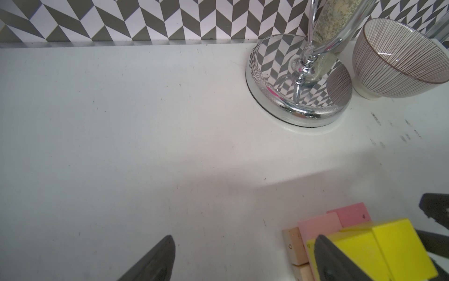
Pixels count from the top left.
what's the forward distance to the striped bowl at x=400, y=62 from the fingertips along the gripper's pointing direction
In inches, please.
~8.5 inches
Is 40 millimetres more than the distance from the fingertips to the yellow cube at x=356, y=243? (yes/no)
no
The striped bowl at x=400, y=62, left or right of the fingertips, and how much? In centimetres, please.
right by 24.7 centimetres
